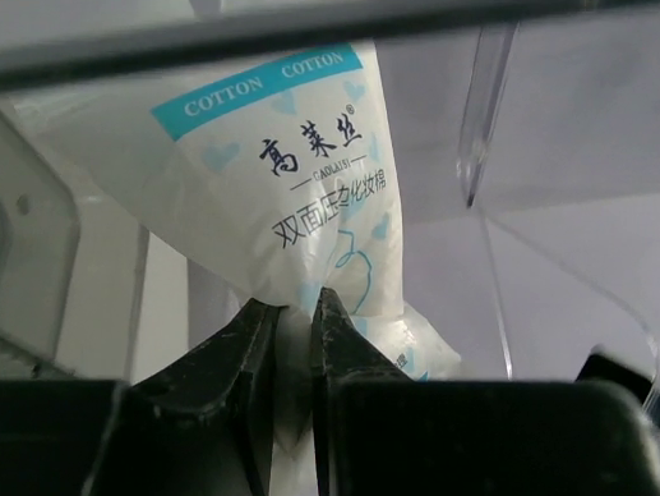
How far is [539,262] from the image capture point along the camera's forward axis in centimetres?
76.4

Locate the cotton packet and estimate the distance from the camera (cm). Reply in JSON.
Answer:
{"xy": [287, 173], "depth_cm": 12.8}

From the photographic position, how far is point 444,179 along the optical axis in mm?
687

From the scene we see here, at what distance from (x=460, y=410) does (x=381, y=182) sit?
0.116 m

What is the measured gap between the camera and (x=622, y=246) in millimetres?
746

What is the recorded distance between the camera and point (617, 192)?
2.496ft

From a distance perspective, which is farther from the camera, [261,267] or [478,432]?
[261,267]

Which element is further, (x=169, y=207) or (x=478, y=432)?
(x=169, y=207)

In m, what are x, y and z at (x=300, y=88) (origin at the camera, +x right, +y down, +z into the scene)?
(-0.008, -0.041, 0.130)

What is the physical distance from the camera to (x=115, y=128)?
12.1 centimetres

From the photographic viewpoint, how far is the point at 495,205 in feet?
2.516

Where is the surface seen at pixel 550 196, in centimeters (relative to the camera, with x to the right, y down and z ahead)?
(32.9, -7.7, 75.2)

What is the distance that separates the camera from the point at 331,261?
14.0cm

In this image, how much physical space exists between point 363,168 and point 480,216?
69.5cm

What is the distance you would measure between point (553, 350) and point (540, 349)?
1.7cm

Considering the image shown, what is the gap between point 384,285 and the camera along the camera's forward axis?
0.155 meters

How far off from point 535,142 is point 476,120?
10.2 cm

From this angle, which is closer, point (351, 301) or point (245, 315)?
point (245, 315)
